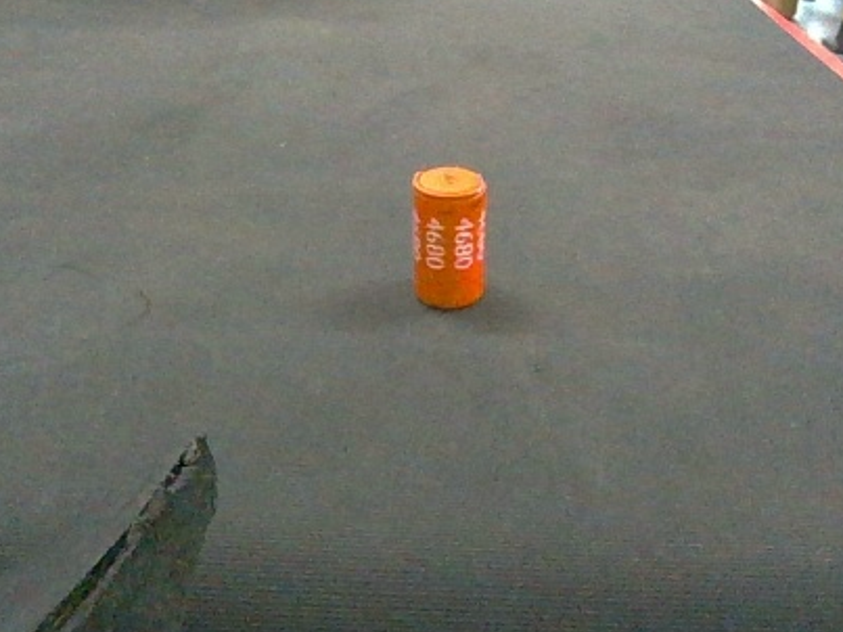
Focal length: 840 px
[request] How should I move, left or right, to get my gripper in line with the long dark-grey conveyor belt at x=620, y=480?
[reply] right
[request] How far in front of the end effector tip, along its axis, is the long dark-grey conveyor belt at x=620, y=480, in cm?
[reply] 22.2
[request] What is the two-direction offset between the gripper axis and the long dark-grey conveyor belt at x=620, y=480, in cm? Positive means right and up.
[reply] (5.9, -22.7)
